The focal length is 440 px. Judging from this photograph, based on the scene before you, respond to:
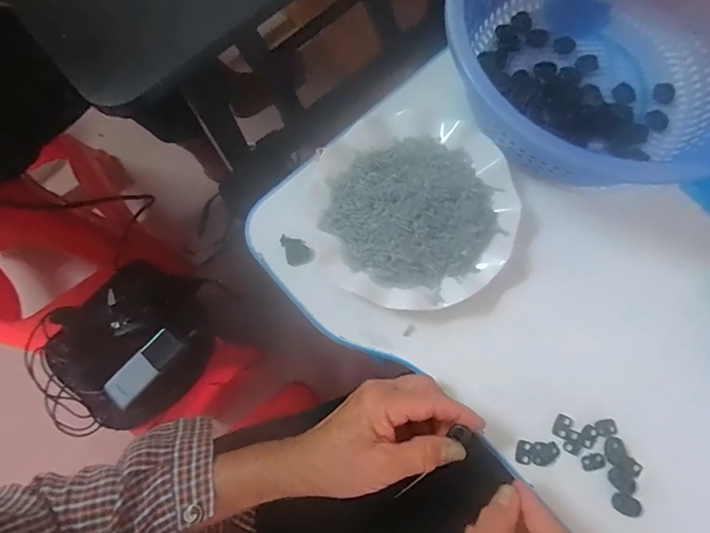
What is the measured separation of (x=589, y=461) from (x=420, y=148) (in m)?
0.31

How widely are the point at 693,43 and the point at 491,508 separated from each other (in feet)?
1.51

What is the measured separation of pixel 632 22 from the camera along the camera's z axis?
46.2 cm

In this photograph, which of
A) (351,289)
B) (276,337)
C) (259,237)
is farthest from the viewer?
(276,337)

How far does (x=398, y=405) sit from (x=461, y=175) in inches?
8.31

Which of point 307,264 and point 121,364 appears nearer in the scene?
point 307,264

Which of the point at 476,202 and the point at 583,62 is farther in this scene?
the point at 583,62

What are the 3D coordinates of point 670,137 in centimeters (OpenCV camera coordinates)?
(30.0, -12.3, 42.2)

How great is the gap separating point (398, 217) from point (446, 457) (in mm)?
193

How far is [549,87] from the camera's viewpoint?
1.430ft

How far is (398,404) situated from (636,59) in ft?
1.36

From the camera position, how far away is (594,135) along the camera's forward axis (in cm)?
42.4

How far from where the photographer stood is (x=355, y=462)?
0.31 m

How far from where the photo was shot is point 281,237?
413 mm

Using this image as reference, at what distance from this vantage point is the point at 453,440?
0.33m

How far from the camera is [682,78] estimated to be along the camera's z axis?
437 mm

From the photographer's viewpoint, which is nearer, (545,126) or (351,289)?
(351,289)

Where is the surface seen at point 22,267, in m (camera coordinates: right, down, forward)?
(-0.822, 0.003, 1.100)

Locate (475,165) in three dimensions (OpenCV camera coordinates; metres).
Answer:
(0.112, -0.094, 0.413)

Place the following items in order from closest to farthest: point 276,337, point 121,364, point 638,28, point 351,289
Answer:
point 351,289 → point 638,28 → point 121,364 → point 276,337

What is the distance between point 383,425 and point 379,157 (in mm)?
237

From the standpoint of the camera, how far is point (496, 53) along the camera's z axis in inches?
17.95

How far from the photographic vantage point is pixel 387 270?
1.267 feet
